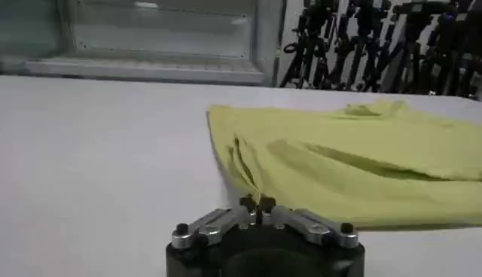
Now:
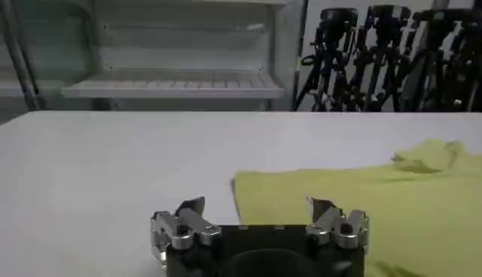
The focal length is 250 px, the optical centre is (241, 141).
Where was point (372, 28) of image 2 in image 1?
[353, 17]
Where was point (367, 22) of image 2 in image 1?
[348, 10]
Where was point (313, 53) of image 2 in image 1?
[295, 40]
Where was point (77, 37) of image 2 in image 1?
[46, 10]
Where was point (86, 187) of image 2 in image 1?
[31, 140]
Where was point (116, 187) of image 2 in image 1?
[67, 142]
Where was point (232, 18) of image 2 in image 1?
[214, 1]
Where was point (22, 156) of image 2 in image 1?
out of view
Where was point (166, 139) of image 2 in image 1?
[132, 104]
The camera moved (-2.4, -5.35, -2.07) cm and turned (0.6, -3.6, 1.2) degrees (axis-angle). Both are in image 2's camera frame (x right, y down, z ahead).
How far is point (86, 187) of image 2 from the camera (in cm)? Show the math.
Match in image 1: (31, 140)
Lens distortion: small
With the camera's turn undone = (31, 140) rotated by (-0.6, 3.6, -1.2) degrees = (57, 147)
Parallax in y = 147 - 187 = -40 px
Pixels from centre = 147 - 141 = 6 px
Depth = (focal length × move down - pixels from centre × move ahead) / parallax = (250 × (-5.35) - 6 × (-2.07)) / (-40) = (-1337.5 - (-12.42)) / (-40) = -1325.08 / (-40) = 33.1 cm
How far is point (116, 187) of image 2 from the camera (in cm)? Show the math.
Match in image 1: (67, 142)
Lens distortion: small
With the camera's turn undone = (67, 142) rotated by (-0.6, 3.6, -1.2) degrees = (89, 148)
Parallax in y = 148 - 187 = -39 px
Pixels from centre = 148 - 141 = 7 px
Depth = (focal length × move down - pixels from centre × move ahead) / parallax = (250 × (-5.35) - 7 × (-2.07)) / (-39) = (-1337.5 - (-14.49)) / (-39) = -1323.01 / (-39) = 33.9 cm
